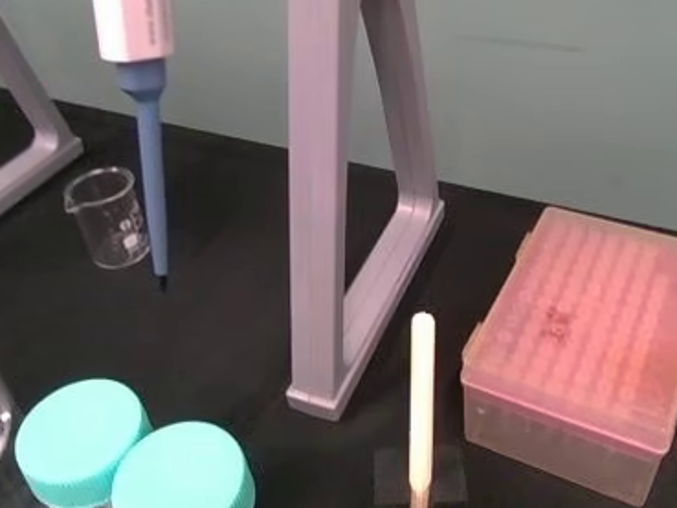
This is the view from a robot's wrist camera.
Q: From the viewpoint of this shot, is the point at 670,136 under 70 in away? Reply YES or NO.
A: YES
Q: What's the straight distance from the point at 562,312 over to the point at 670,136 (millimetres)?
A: Approx. 448 mm
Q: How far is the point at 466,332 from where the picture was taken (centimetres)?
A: Approx. 38.1 cm
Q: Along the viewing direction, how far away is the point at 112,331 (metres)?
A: Approx. 0.405 m
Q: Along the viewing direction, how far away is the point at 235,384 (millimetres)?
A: Approx. 369 mm
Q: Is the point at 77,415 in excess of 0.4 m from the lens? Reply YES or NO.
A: NO
